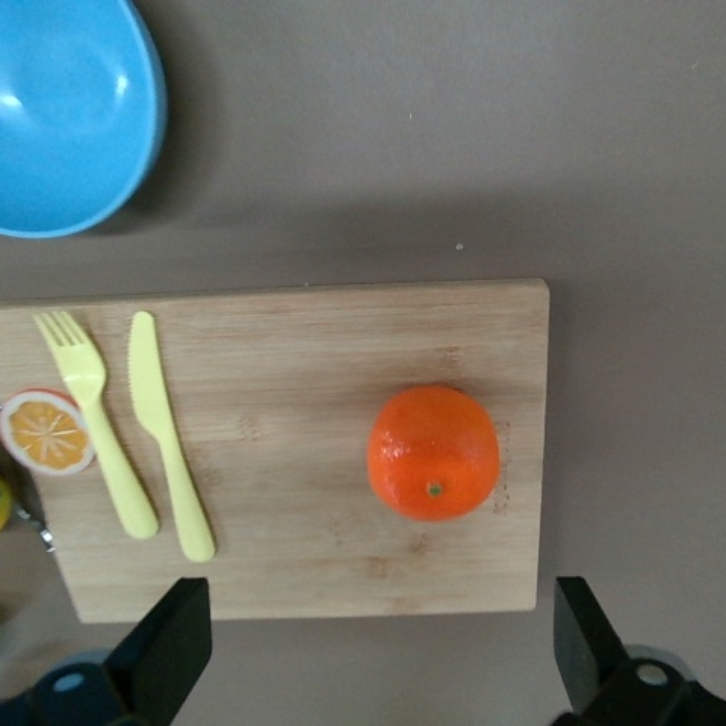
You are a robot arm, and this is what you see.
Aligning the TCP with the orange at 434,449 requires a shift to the right.
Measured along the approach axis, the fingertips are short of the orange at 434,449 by 13.5 cm.
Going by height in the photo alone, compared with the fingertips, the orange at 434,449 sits higher.
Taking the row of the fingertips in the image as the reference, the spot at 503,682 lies below it.
